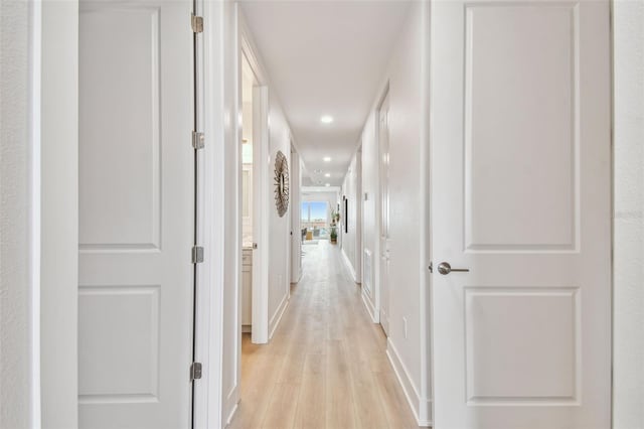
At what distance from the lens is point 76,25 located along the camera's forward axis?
83cm

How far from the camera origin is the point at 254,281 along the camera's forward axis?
9.96 ft

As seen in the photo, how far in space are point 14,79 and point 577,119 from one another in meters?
2.00

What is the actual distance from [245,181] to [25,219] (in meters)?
3.37

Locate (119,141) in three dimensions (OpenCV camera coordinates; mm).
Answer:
(-983, -354, 1595)

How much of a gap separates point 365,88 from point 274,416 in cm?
295

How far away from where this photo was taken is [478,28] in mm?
1562

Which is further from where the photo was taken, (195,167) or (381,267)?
(381,267)

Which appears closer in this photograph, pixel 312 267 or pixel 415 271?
pixel 415 271

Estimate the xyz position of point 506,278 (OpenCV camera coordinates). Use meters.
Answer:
(0.88, 0.30, 1.56)

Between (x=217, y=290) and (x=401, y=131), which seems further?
(x=401, y=131)

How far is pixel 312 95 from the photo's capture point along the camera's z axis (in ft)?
11.7

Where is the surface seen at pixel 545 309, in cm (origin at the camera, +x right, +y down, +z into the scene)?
(106, 45, 155)

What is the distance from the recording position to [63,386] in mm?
797

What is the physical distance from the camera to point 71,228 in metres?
0.81

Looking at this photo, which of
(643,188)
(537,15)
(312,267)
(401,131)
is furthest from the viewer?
(312,267)

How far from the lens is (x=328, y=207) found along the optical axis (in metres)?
17.9

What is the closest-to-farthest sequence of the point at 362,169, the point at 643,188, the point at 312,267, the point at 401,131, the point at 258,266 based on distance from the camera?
the point at 643,188 → the point at 401,131 → the point at 258,266 → the point at 362,169 → the point at 312,267

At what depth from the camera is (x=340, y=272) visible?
7.11m

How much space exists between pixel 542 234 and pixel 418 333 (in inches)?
33.0

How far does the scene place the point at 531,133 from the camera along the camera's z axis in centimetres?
156

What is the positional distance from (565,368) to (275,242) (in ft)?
8.67

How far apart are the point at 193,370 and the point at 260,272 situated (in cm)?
140
